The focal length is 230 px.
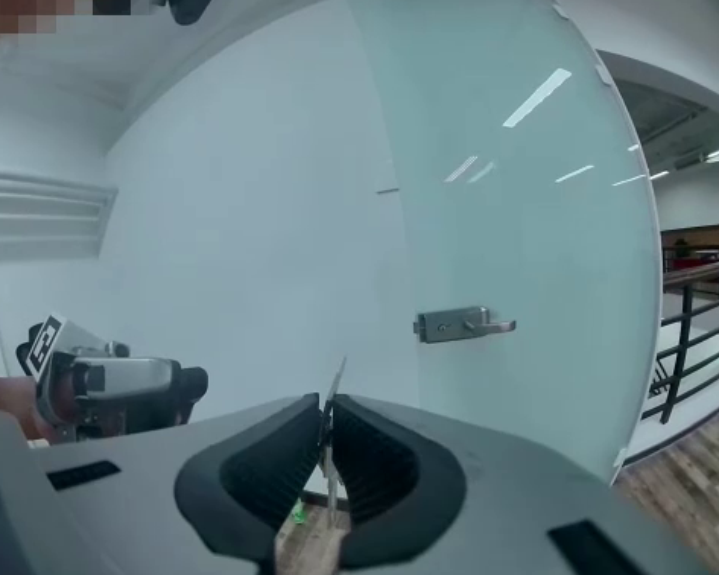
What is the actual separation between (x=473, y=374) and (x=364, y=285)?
1.278 feet

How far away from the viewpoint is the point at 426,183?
0.539m

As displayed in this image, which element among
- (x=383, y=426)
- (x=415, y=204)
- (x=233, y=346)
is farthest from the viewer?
(x=233, y=346)

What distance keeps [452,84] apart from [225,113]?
90.6cm

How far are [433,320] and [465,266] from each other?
0.149 m

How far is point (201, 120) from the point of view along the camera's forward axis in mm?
780

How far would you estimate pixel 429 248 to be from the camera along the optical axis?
0.556 meters

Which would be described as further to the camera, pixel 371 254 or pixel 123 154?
pixel 123 154

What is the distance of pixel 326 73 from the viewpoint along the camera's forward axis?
649 mm

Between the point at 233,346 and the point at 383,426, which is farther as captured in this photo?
the point at 233,346

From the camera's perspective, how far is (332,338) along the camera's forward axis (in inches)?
28.28

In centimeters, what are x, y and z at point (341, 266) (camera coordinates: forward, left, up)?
(68.8, 5.4, 6.2)

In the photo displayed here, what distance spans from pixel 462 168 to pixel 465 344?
0.442m

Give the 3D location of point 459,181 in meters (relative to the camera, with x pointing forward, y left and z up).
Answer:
(0.528, -0.255, 0.257)

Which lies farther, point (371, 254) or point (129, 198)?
point (129, 198)

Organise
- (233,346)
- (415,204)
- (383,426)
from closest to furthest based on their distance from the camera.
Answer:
(383,426) → (415,204) → (233,346)

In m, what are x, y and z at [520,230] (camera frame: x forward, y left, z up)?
(0.521, -0.407, 0.137)

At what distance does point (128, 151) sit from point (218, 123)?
3.154ft

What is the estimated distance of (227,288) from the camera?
31.25 inches

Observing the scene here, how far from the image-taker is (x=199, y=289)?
0.830 meters

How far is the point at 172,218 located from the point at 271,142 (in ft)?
2.045

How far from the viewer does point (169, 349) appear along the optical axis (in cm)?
91.7

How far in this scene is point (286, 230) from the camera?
72.4 cm
